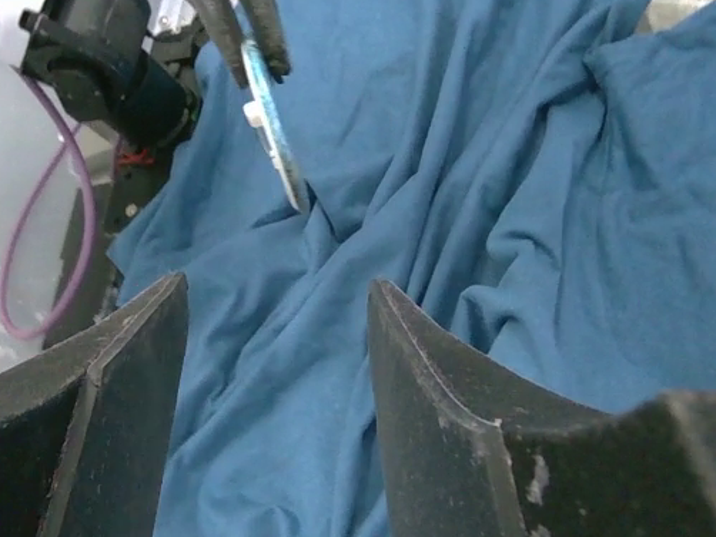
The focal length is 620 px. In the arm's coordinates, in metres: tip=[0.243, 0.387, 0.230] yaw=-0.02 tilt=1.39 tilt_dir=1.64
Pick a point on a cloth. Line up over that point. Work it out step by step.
Cloth: pixel (612, 193)
Where the gripper would land: (462, 431)
Error right in the image: about 0.098 m
Error up in the image: about 0.118 m
Image right, in the arm's axes = (cos(yaw), sin(yaw)) = (cos(-0.02), sin(-0.02)) = (1.000, -0.020)
Image up, in the arm's axes = (-sin(yaw), cos(yaw)) = (0.020, 1.000)
Move = error right * image right + error up * image up = 0.098 * (1.000, -0.020) + 0.118 * (0.020, 1.000) = (0.100, 0.116) m
Goal = tip + move = (0.243, 0.387) + (0.100, 0.116) = (0.343, 0.503) m
Length of the move = sqrt(0.100^2 + 0.116^2) = 0.153 m
Lined up before the move (within 0.02 m)? 0.153 >= 0.02, so no
